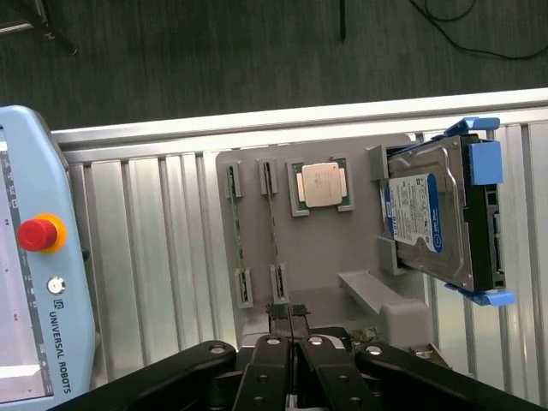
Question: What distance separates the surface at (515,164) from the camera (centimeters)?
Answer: Somewhere near 37.2 cm.

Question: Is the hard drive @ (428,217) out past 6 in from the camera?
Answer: yes

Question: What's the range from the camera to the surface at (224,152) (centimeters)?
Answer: The depth is 35.4 cm.

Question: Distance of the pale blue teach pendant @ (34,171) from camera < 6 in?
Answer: no

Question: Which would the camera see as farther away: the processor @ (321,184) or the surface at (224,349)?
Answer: The processor @ (321,184), I'd say.

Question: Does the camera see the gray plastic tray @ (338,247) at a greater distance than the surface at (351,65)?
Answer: no

